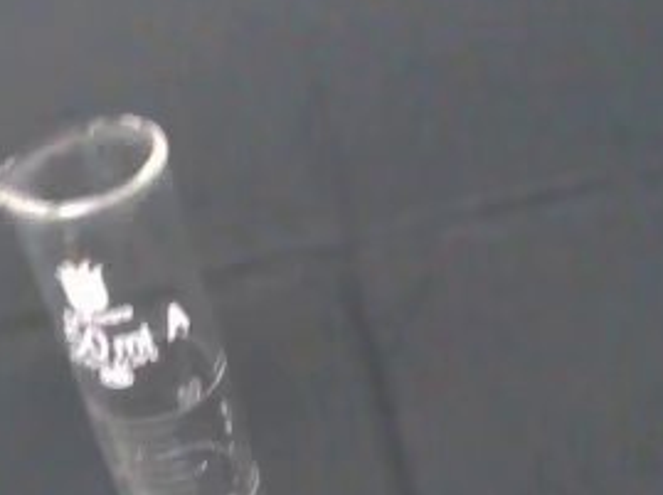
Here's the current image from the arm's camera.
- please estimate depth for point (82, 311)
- 9.8 inches, roughly.
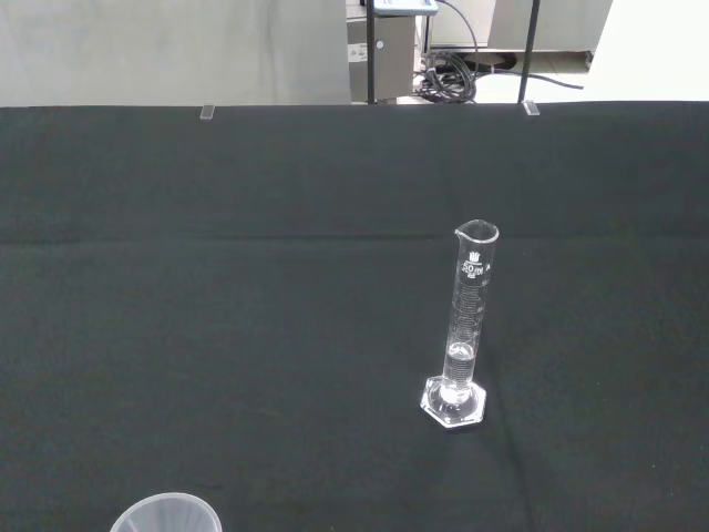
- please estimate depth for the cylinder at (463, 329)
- 21.7 inches, roughly.
